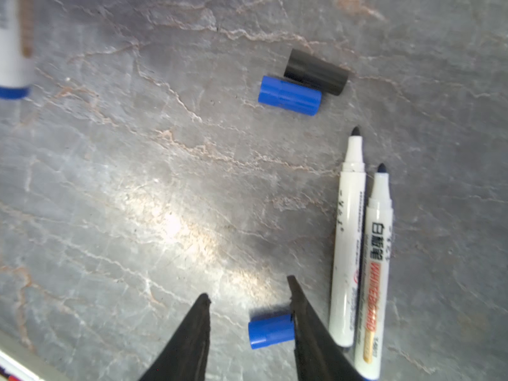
The lateral correction needed for the blue pen cap at (268, 330) is to the right.
For the fingertips to be even with the blue pen cap at (268, 330), the arm must advance 1.9 cm.
From the end effector fingertips to the black cap at (315, 71) it is 11.5 cm.
